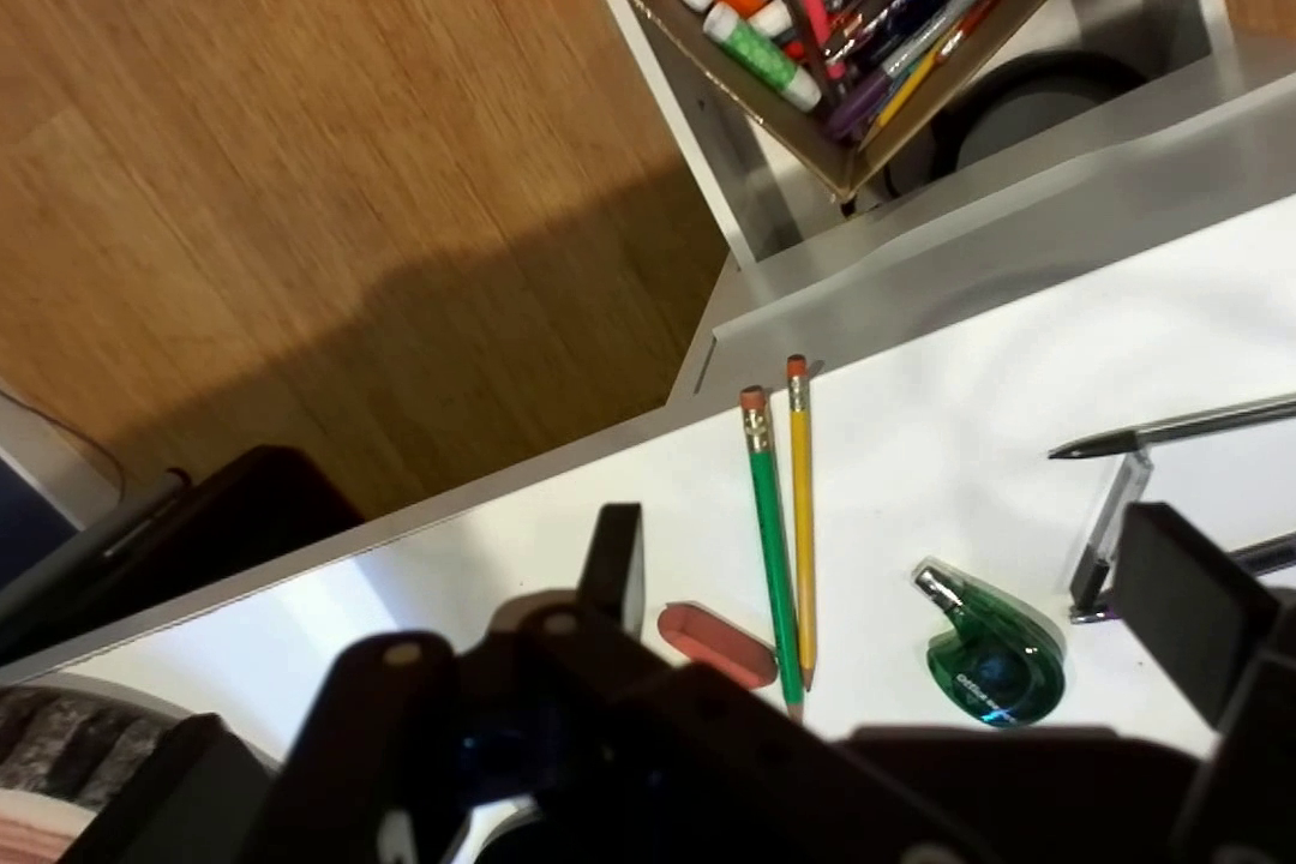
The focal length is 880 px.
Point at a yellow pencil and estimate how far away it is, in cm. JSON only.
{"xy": [802, 517], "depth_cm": 35.6}
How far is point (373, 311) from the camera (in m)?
1.184
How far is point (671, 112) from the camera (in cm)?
56.2
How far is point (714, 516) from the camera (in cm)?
37.3
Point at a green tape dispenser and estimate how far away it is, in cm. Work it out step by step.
Pixel: (999, 653)
Edge pixels: (951, 701), (1009, 595)
Span in pixels = sqrt((1009 - 951)^2 + (701 - 595)^2) = 121 px
True span: about 5.3 cm
Depth = focal length * true span / span in pixels = 880 * 5.3 / 121 = 38.5 cm
